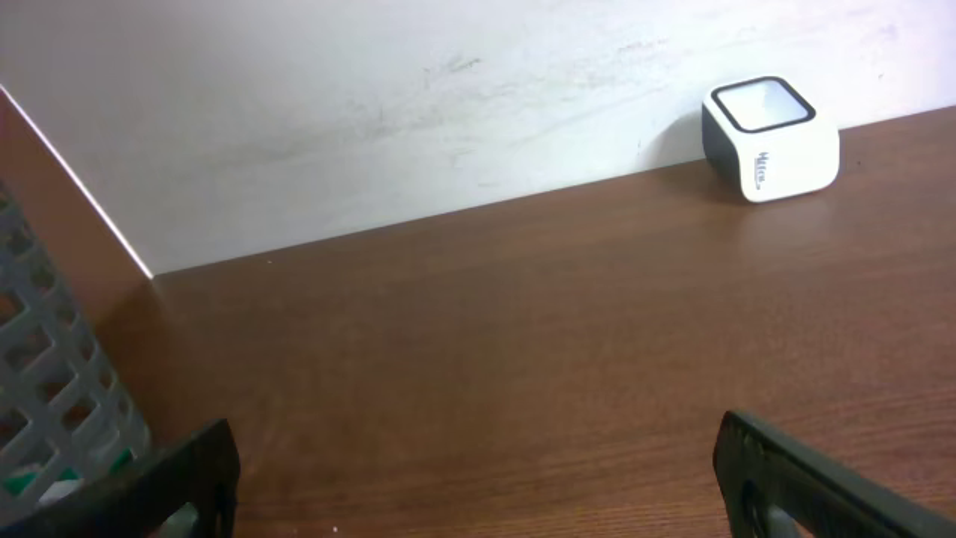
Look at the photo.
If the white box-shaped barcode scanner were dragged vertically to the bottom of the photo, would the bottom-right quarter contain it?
Yes.
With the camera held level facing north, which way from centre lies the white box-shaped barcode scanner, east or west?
East.
